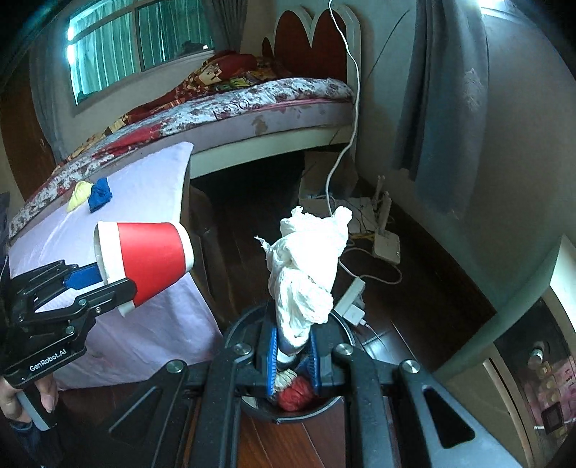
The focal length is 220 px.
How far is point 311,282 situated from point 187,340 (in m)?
0.397

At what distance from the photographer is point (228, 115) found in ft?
2.157

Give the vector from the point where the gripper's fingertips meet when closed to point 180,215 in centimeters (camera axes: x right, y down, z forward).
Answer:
(-16.6, -8.6, 17.0)

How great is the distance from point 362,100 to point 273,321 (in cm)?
103.5

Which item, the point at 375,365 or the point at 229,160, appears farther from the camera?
the point at 229,160

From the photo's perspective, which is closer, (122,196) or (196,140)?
(122,196)

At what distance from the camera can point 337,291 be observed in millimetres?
693

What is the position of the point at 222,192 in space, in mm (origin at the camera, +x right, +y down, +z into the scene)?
(-376, -312, 1156)

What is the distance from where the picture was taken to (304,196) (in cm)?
94.1

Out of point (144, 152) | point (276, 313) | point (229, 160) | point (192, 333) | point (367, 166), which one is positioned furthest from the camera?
point (367, 166)

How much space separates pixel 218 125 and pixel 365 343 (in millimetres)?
852

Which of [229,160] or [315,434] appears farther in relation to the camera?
[229,160]

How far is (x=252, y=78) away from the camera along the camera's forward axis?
1.112 metres

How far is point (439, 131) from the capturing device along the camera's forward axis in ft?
1.276

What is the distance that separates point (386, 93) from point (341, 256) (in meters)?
0.679

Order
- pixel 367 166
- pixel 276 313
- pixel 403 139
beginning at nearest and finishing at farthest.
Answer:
pixel 276 313, pixel 403 139, pixel 367 166

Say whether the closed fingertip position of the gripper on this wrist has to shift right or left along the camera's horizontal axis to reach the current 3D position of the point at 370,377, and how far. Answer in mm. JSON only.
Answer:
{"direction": "right", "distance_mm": 24}

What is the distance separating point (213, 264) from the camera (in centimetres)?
70.0

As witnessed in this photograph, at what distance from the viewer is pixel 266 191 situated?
1.122 metres

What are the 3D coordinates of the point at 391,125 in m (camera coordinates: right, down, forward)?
(0.400, -0.488, 0.712)

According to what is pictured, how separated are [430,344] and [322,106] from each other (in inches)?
37.10

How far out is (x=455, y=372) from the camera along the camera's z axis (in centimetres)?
31.1

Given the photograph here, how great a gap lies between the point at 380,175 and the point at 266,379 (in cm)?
99.8

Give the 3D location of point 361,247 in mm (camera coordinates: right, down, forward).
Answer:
(267, -3, 803)

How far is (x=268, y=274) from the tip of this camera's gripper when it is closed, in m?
0.641

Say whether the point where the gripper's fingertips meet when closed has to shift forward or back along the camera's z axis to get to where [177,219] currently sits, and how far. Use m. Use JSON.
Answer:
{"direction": "forward", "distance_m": 0.160}

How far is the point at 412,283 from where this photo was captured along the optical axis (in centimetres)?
68.4
